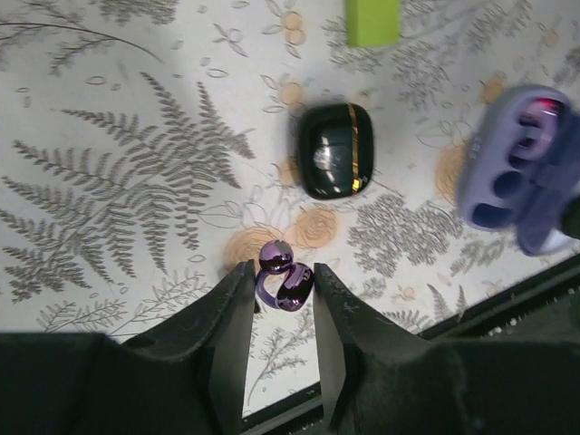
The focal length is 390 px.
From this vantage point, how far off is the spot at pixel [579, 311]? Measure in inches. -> Approximately 12.9 inches.
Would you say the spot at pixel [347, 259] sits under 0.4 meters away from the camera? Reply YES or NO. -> YES.
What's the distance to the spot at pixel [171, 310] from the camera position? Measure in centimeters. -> 23.9 centimeters.
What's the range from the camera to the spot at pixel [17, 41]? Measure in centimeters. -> Approximately 17.9 centimeters.
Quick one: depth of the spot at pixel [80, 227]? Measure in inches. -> Its depth is about 8.3 inches.
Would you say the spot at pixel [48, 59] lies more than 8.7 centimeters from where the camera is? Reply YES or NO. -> YES.
